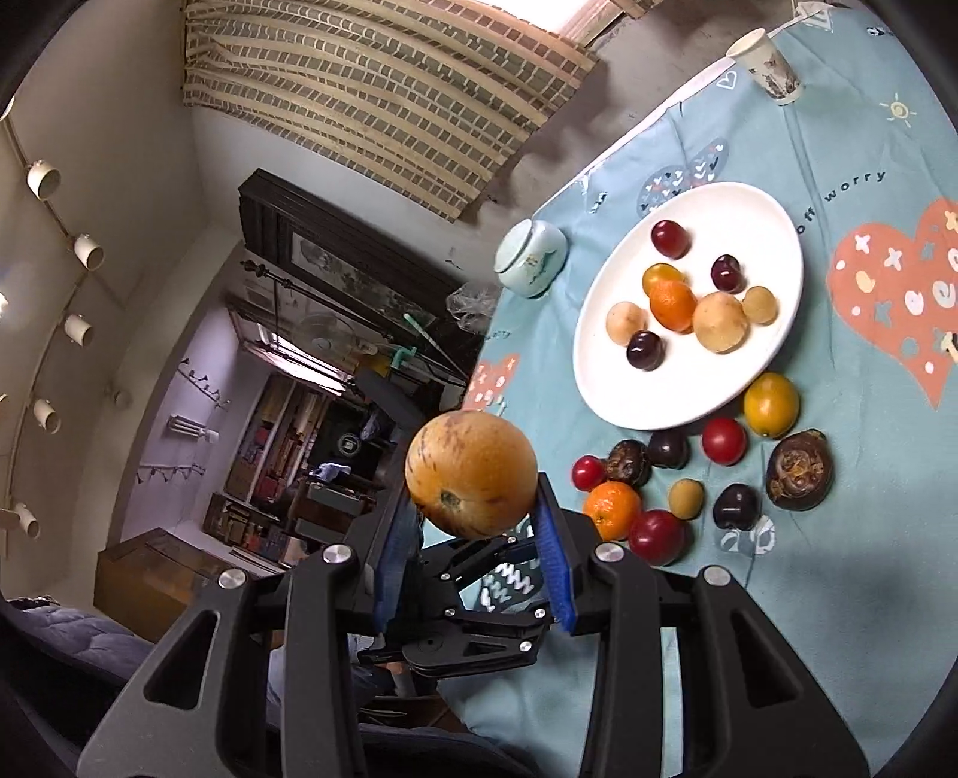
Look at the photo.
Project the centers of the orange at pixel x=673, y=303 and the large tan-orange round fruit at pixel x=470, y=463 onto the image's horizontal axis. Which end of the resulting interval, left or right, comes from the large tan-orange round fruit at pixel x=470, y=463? left
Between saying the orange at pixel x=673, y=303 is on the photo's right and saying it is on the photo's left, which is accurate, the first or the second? the first
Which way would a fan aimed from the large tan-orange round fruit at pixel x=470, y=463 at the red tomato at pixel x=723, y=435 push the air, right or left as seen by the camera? right
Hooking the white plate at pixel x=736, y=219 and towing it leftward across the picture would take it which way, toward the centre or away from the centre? toward the centre
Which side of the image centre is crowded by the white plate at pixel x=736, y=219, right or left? right
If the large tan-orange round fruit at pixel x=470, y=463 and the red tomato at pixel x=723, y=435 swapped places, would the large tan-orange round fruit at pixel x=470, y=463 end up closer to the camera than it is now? no
